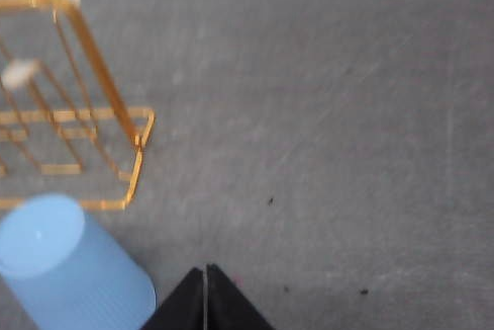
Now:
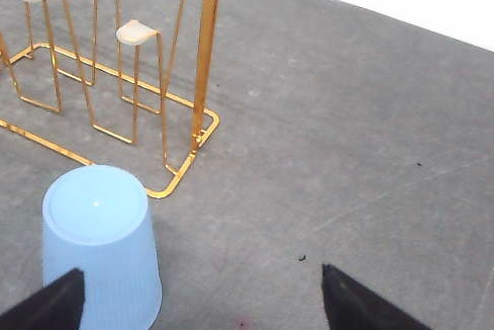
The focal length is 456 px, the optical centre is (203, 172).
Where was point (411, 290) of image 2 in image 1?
[378, 184]
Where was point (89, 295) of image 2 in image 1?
[72, 313]
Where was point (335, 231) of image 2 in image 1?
[292, 163]
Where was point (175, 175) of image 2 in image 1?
[130, 180]
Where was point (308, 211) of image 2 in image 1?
[262, 157]
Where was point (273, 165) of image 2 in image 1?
[216, 132]
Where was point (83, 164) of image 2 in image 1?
hidden
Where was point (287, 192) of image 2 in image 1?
[237, 150]
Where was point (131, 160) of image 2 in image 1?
[87, 184]
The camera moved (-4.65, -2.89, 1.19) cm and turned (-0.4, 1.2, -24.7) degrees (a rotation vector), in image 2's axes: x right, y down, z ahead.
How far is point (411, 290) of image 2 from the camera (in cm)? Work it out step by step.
Same point in image 1: (378, 184)
Lens distortion: small
Corrected for the turn = (378, 184) rotated by (0.4, -1.2, 24.7) degrees = (347, 250)
Parallax in x = 347 - 411 = -64 px
Pixels from centre = 347 - 203 = 144 px
Depth = (focal length · move right - pixels from centre · move ahead) / parallax = (456 · (-4.65) - 144 · 1.19) / (-64) = (-2120.4 - 171.36) / (-64) = -2291.76 / (-64) = 35.8 cm
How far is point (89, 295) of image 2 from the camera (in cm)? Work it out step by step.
Same point in image 1: (72, 313)
Lens distortion: small
Corrected for the turn = (72, 313) rotated by (0.4, -1.2, 24.7) degrees = (15, 241)
Parallax in x = 15 - 89 = -74 px
Pixels from centre = 15 - 203 = -188 px
Depth = (focal length · move right - pixels from centre · move ahead) / parallax = (456 · (-4.65) - (-188) · 1.19) / (-74) = (-2120.4 - (-223.72)) / (-74) = -1896.68 / (-74) = 25.6 cm
